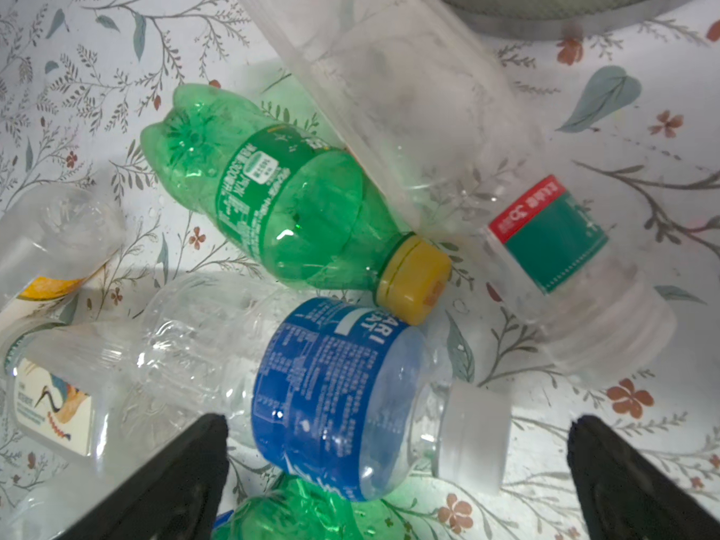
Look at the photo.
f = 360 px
**Question:** Reading the picture as a north-up map, is the green bottle located at 292,209 further south than the blue-labelled bottle located at 336,398?
**Answer:** no

**Question:** In image coordinates where y increases downward, which object has the bigger y value: the blue-labelled bottle located at 336,398 or the green bottle located at 292,209?
**Answer:** the blue-labelled bottle

